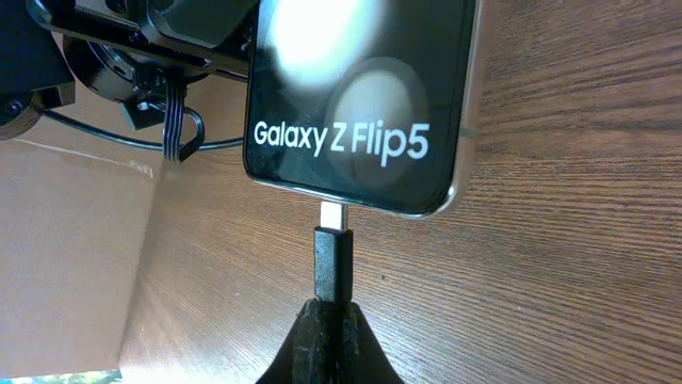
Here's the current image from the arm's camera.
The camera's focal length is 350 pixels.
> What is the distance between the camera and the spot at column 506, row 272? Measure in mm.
about 150 mm
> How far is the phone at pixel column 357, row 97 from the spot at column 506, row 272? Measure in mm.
about 114 mm
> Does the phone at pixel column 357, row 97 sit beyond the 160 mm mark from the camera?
no
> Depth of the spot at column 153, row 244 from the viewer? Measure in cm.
about 63.7 cm
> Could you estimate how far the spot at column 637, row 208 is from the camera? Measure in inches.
about 4.8 in
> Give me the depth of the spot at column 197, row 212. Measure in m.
about 0.484 m
